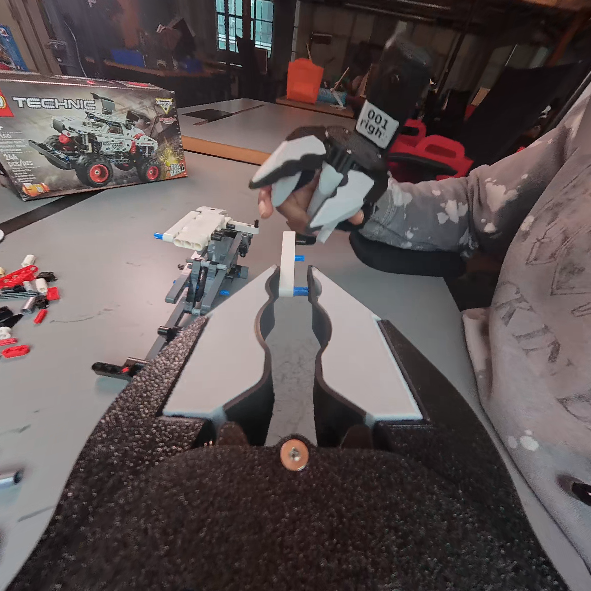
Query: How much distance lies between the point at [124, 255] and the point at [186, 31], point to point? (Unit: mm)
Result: That's roughly 3768 millimeters.
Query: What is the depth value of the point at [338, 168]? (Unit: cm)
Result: Roughly 24.8 centimeters.
